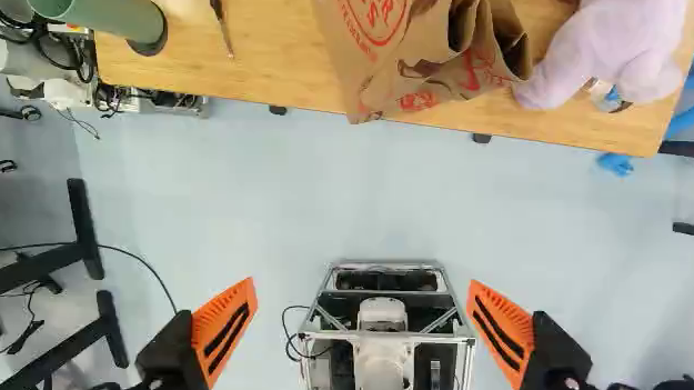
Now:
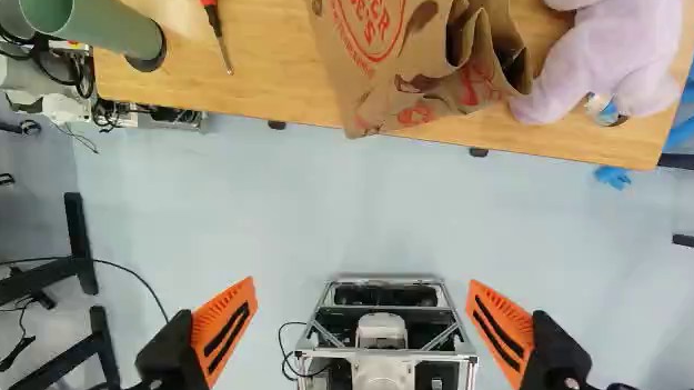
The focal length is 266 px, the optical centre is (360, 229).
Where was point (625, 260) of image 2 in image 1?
[625, 248]
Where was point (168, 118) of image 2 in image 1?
[169, 103]
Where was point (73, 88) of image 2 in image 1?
[74, 73]
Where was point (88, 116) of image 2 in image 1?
[89, 101]
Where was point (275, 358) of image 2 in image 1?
[279, 339]
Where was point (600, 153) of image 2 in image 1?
[602, 140]
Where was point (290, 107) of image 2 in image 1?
[292, 91]
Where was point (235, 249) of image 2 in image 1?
[238, 235]
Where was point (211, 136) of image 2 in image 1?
[212, 121]
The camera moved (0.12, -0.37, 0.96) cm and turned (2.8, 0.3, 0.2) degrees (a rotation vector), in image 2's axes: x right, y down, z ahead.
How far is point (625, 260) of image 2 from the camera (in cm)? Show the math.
In image 1: (625, 248)
Lens distortion: small
Corrected for the turn = (625, 248) rotated by (-2.8, -0.3, -0.2) degrees = (624, 260)
Disparity in x = 624 - 625 = -1 px, too small to triangulate
Estimated depth ≈ 121.7 cm
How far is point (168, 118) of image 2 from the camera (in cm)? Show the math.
In image 1: (169, 103)
Lens distortion: small
Corrected for the turn = (169, 103) rotated by (-2.8, -0.3, -0.2) degrees = (171, 119)
Disparity in x = 171 - 168 = 3 px, too small to triangulate
Estimated depth ≈ 100.8 cm
